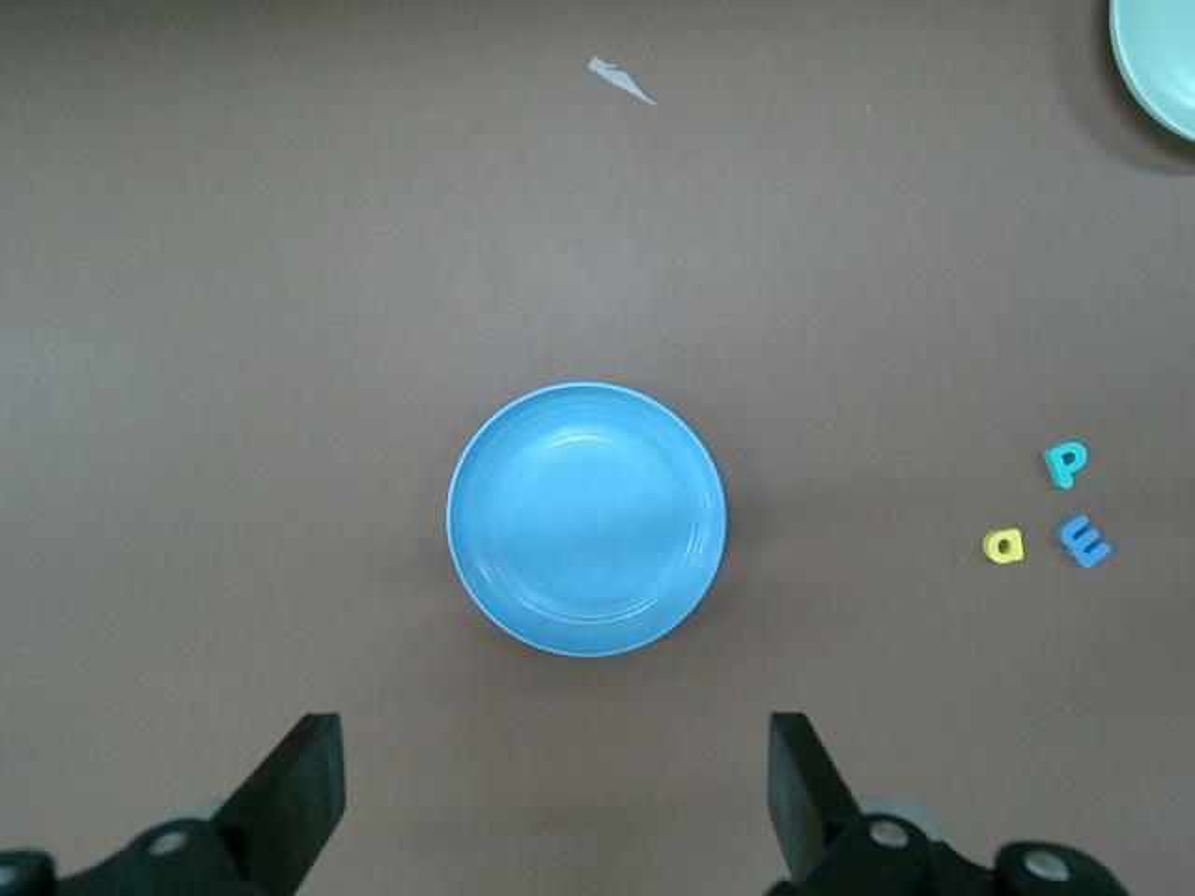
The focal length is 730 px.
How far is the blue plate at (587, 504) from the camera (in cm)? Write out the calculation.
True span ~ 19.6 cm
Opposite edges: (488, 422), (684, 617)
Span in the image = sqrt((684 - 488)**2 + (617 - 422)**2) = 276 px
Depth = focal length * true span / span in the image = 730 * 19.6 / 276 = 51.8 cm
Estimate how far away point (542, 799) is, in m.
0.56
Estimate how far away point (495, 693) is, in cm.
55.1
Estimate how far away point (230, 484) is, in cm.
54.0
